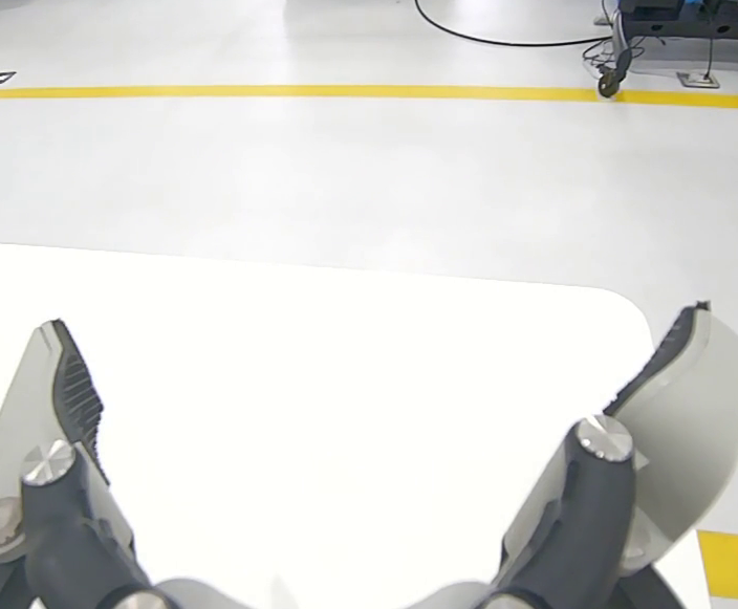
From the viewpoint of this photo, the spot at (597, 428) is 8 cm away.
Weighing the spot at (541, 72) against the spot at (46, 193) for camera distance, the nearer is the spot at (46, 193).
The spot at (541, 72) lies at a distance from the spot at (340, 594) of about 195 cm.
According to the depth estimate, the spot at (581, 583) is 7 cm from the camera.
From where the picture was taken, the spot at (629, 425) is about 9 cm away.
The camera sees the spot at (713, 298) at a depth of 111 cm.
